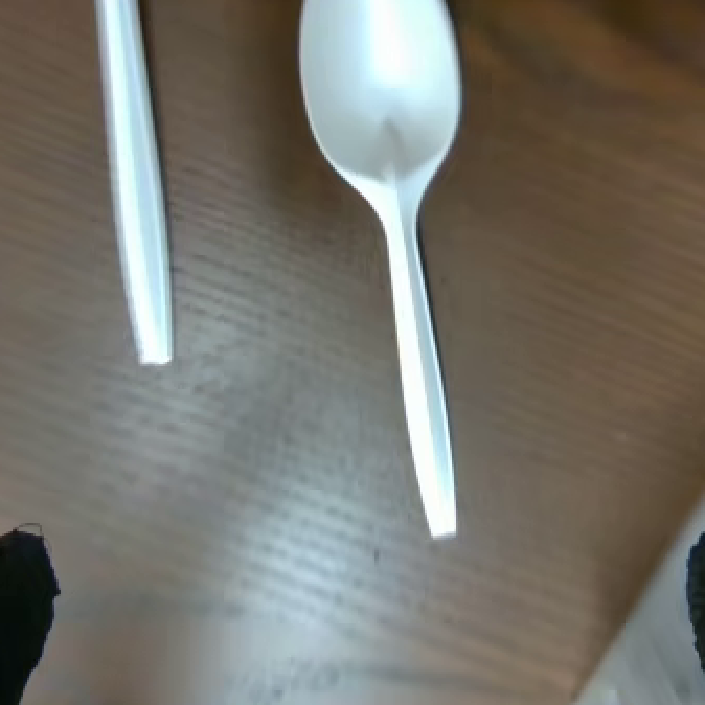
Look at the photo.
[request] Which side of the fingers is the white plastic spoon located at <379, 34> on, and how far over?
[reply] right 0.5 cm
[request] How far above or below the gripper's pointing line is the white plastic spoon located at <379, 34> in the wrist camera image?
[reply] up 6.5 cm
